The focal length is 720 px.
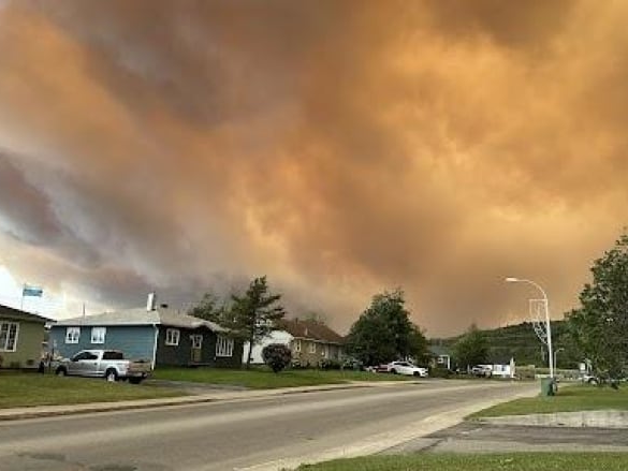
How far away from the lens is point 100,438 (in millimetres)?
17096

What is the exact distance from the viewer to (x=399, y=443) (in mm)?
17984

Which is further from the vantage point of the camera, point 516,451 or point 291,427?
point 291,427

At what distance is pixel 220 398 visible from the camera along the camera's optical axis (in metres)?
33.2

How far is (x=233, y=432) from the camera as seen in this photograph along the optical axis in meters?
19.3

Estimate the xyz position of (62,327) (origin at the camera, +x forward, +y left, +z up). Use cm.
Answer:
(6083, 2096, -771)

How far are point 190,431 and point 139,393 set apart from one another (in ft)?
44.6

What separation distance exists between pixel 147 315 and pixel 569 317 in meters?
31.8

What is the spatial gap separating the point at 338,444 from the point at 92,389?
1708 cm

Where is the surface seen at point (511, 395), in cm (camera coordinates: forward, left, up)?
(4397, -1203, -975)

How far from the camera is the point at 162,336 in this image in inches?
2125

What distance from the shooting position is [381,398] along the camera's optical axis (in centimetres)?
3676

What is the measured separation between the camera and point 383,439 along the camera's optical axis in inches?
756

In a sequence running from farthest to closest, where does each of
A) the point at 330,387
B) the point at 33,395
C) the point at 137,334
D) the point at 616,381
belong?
1. the point at 137,334
2. the point at 330,387
3. the point at 616,381
4. the point at 33,395

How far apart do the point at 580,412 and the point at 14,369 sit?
3074 centimetres

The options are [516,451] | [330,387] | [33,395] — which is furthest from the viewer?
[330,387]

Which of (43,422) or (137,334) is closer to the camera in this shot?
(43,422)

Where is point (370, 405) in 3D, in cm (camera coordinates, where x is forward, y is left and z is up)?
(3206, -252, -751)

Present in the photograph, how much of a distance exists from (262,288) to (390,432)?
34.2 meters

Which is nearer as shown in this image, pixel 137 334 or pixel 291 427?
pixel 291 427

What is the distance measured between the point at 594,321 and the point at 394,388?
704 inches

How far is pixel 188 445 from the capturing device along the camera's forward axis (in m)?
16.3

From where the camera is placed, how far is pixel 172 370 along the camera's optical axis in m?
50.9
